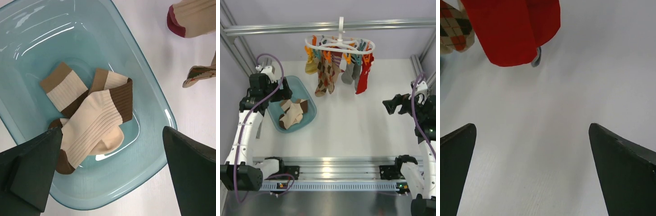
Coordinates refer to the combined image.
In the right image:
Tell me the sideways distance I'd have to cover to line up with the red sock at x=510, y=23.
a. right: 0.031 meters
b. left: 0.031 meters
=> b. left: 0.031 meters
How far is the red sock at x=510, y=23 beyond where the jaws currently end, along the gripper axis?
a. 0.164 meters
b. 0.051 meters
c. 0.076 meters
d. 0.111 meters
=> a. 0.164 meters
